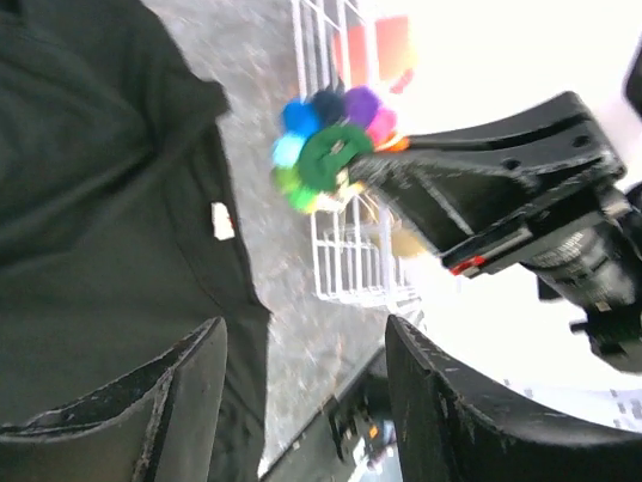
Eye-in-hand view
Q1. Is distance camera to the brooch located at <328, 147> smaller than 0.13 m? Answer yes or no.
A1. No

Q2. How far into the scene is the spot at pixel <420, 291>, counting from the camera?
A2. The camera is 88.8 cm from the spot at pixel <420, 291>.

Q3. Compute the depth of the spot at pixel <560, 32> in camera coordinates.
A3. Close to 69.6 cm.

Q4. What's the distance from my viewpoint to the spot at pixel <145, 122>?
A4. Close to 35.3 cm.

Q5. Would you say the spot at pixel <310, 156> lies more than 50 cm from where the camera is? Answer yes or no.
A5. No

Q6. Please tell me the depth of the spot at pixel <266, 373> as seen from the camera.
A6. Roughly 45.6 cm.

